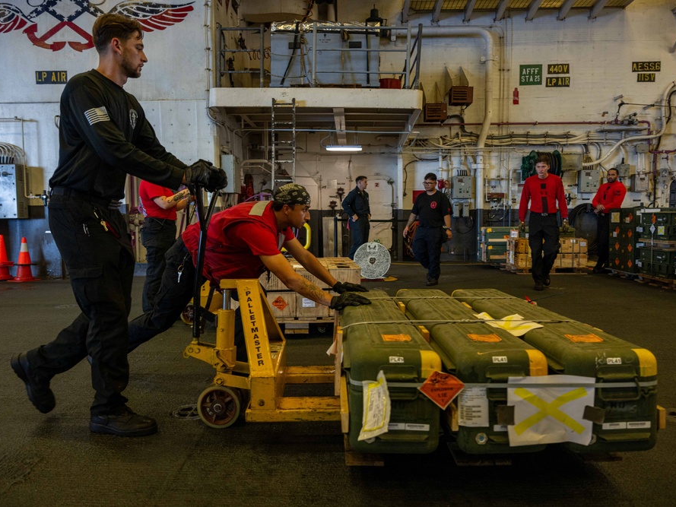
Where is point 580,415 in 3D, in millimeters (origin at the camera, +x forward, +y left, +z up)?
(1862, -956, -639)

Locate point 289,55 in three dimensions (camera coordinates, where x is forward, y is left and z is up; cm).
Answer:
(1047, 108, 441)

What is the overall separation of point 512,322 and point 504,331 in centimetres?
18

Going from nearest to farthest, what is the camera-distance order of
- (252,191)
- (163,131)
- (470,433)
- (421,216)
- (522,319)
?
(470,433) < (522,319) < (421,216) < (163,131) < (252,191)

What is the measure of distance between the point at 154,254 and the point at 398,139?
376 inches

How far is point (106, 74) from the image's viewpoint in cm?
258

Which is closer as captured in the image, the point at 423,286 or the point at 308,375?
the point at 308,375

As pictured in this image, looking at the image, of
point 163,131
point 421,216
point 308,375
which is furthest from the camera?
point 163,131

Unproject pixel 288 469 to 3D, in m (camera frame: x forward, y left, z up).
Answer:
(2.20, 0.23, -1.01)

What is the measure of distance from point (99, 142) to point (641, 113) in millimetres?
14787

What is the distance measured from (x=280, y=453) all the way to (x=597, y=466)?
1.52 m

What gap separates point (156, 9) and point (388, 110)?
518cm

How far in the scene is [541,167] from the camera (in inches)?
286

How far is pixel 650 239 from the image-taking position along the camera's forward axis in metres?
8.32

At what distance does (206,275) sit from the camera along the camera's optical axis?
3.02 m

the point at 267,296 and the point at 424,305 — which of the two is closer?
the point at 424,305

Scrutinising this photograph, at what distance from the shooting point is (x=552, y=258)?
7.46 m

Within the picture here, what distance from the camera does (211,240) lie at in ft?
9.47

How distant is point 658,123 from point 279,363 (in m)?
14.6

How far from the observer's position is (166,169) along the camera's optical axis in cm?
244

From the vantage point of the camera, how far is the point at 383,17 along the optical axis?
43.0ft

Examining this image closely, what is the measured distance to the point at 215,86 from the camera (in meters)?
9.83
